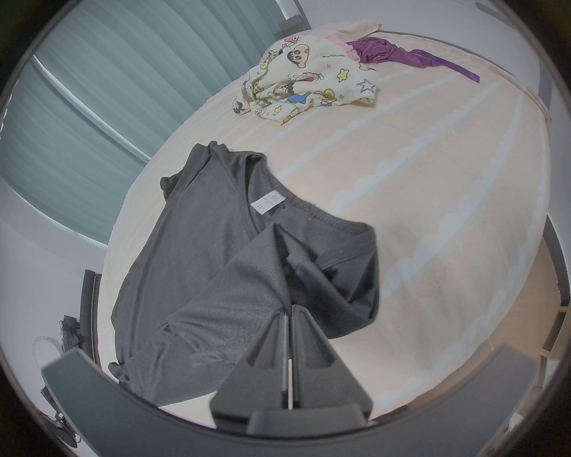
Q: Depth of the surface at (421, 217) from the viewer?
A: The camera depth at the surface at (421, 217) is 9.8cm.
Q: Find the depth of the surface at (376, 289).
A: Measured from the camera, the surface at (376, 289) is 9.2cm away.
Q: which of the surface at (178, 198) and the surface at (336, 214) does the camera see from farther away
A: In terms of distance to the camera, between the surface at (178, 198) and the surface at (336, 214) the larger belongs to the surface at (178, 198).
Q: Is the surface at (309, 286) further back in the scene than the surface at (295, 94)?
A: No.
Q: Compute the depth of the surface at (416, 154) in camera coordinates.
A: By my estimate, the surface at (416, 154) is 11.6cm from the camera.
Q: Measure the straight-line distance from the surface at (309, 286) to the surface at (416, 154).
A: The distance separating the surface at (309, 286) and the surface at (416, 154) is roughly 16.5cm.
